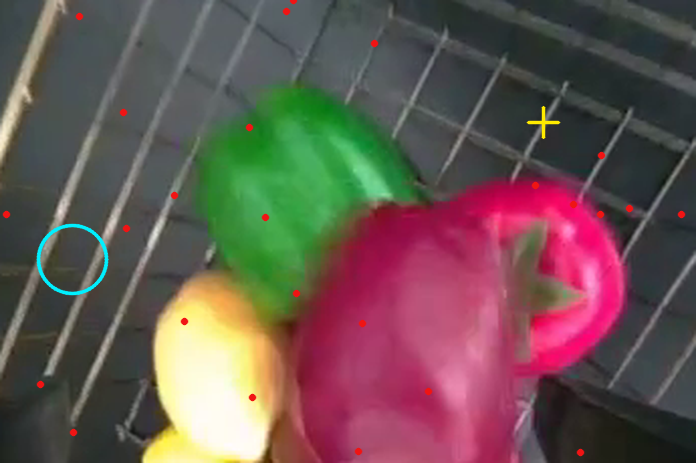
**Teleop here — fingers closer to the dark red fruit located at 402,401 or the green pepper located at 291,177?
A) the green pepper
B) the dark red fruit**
B

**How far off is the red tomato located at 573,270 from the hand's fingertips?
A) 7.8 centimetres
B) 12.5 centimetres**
B

